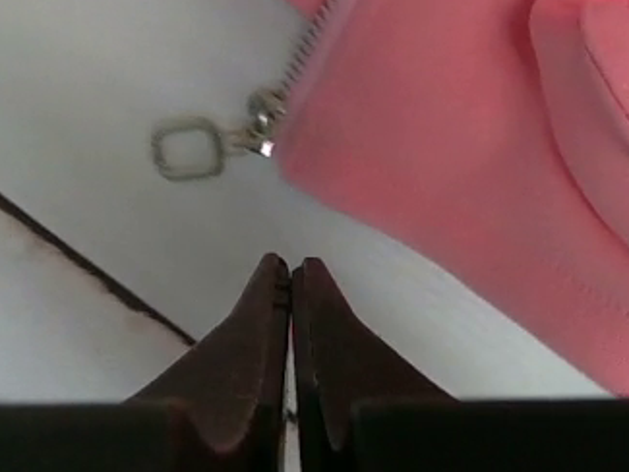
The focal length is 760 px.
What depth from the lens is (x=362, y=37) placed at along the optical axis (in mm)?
189

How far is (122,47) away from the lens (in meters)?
0.206

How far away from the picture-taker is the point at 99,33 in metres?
0.206

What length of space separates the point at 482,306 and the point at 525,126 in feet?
0.164

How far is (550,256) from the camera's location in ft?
0.626

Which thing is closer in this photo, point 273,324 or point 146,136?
point 273,324

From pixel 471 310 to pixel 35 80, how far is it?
0.138 metres

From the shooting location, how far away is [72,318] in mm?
233

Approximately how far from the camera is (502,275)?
19.7cm

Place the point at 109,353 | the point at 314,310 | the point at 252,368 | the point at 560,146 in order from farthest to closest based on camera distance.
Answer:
the point at 109,353
the point at 560,146
the point at 314,310
the point at 252,368

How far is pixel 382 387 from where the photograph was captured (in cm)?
8.5

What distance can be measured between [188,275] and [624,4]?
134 millimetres

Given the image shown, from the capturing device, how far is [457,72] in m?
0.185

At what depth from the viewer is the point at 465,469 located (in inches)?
1.33

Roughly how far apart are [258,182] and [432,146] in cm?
4.9

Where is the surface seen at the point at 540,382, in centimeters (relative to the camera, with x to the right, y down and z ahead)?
(6.0, 3.8, 20.6)

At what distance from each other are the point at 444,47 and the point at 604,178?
4.9 cm

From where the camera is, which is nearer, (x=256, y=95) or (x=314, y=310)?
(x=314, y=310)

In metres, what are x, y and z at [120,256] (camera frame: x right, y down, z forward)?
(-0.057, 0.006, 0.224)

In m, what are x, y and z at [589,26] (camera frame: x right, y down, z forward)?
(0.057, -0.043, 0.155)

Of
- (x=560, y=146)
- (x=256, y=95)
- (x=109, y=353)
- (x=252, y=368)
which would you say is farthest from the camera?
(x=109, y=353)

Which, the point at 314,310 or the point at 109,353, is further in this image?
the point at 109,353

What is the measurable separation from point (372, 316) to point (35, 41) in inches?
4.83
